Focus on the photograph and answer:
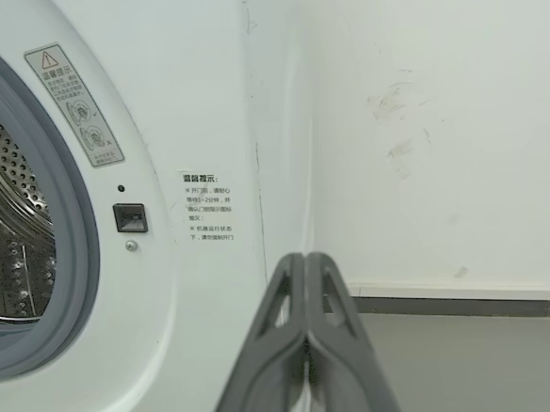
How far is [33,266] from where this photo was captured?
74.3 cm

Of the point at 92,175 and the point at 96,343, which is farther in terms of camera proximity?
the point at 96,343

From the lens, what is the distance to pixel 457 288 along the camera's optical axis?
967 millimetres

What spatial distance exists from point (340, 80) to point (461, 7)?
0.238m

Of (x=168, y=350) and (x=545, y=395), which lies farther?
(x=545, y=395)

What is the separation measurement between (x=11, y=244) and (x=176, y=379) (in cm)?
52.2

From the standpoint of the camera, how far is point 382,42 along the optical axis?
0.846m

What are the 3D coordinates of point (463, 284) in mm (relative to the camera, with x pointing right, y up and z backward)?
(408, -169, -968)

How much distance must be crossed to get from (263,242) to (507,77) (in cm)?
70.6

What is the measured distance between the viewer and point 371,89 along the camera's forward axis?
2.877 ft

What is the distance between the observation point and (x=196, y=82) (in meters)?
0.283

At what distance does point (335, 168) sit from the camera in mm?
943

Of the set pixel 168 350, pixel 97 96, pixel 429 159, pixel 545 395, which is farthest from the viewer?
pixel 429 159

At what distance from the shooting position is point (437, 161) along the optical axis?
0.896m

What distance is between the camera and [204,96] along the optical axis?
0.286 m

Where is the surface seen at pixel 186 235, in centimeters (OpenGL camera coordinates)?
(-6.0, -2.1, -32.1)

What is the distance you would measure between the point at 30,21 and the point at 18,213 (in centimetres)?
59.3

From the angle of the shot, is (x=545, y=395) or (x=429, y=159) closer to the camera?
(x=545, y=395)

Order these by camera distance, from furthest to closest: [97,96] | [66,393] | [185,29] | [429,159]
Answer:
[429,159] > [66,393] > [97,96] > [185,29]

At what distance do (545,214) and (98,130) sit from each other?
86.6 centimetres

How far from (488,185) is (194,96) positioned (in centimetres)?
76.3

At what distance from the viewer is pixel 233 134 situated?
29.1cm

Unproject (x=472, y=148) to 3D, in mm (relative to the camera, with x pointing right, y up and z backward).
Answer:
(377, 111, -874)
